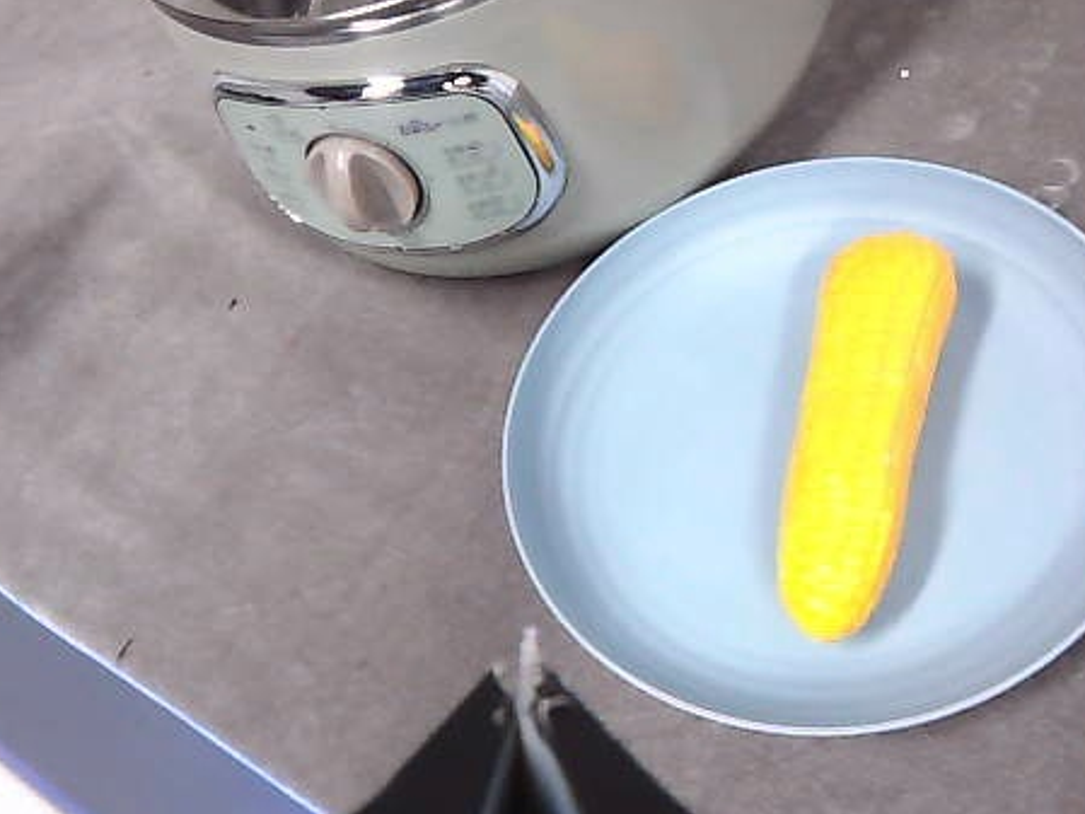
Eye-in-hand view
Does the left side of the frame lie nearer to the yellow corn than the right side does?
No
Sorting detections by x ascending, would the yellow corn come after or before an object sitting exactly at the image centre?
After
